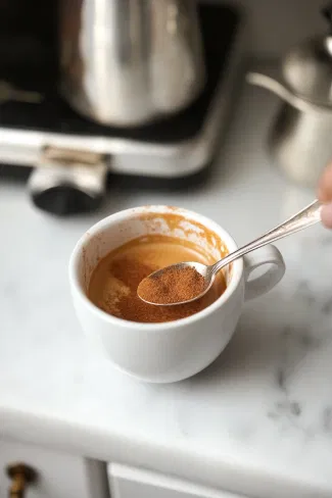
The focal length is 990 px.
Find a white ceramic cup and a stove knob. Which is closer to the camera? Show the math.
White ceramic cup: at (178, 335), depth ≈ 45.6 cm
Stove knob: at (68, 189), depth ≈ 59.1 cm
Depths: 45.6 < 59.1
Answer: white ceramic cup
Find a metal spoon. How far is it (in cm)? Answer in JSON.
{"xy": [253, 245], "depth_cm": 48.3}
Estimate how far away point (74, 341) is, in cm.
52.4
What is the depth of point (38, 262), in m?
0.572
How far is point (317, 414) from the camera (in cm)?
48.9
